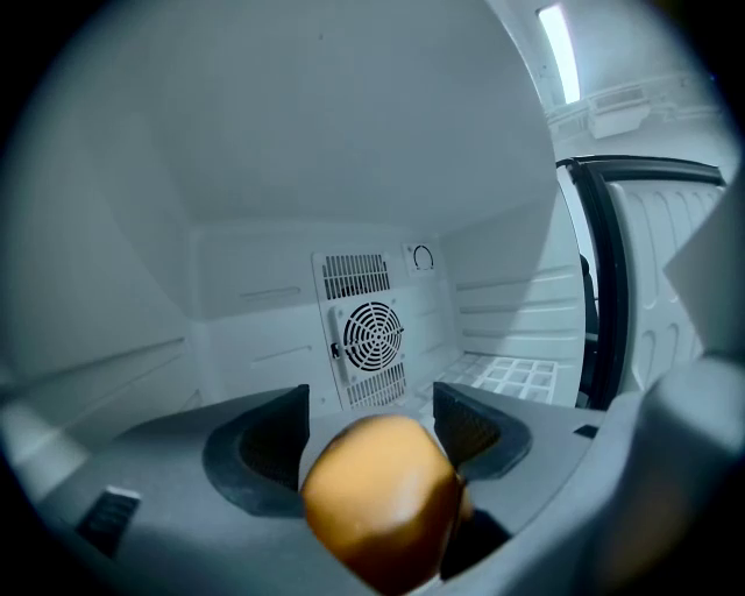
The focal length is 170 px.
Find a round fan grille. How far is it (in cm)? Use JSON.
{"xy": [373, 333], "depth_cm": 20.2}
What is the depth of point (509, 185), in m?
0.144
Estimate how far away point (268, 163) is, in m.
0.080
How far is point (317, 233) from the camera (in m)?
0.185
